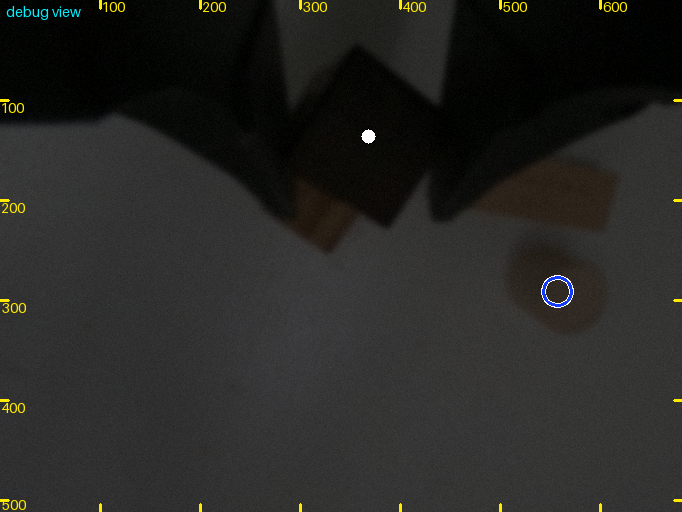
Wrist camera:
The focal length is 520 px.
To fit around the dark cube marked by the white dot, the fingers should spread 30 mm.
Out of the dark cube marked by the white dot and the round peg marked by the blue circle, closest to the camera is the dark cube.
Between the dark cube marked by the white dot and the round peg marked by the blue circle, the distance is 120 mm.
